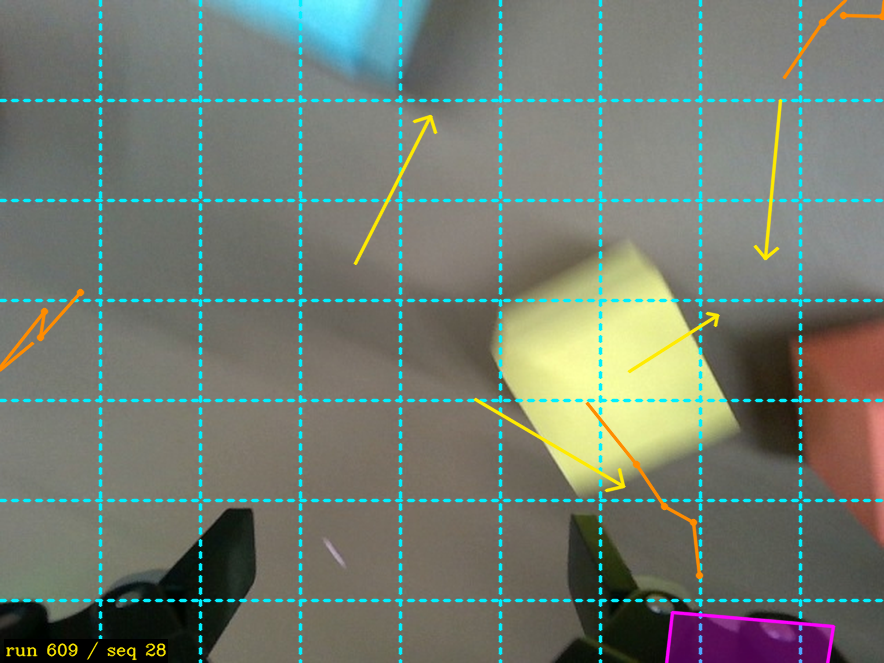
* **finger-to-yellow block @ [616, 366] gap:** 0.089 meters
